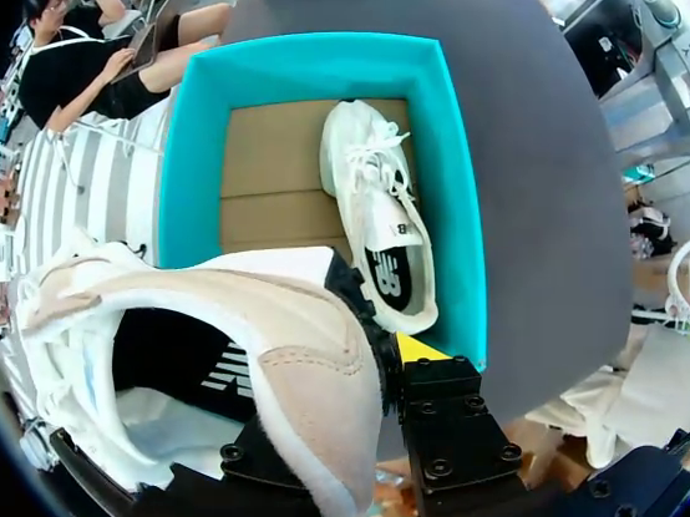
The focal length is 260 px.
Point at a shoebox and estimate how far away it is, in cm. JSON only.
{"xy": [255, 99], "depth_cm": 32.8}
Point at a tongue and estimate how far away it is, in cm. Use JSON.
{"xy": [389, 226], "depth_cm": 24.5}
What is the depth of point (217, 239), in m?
0.310
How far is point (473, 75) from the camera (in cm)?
41.7
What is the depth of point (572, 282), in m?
0.407
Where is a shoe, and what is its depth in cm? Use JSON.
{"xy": [364, 161], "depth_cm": 26.8}
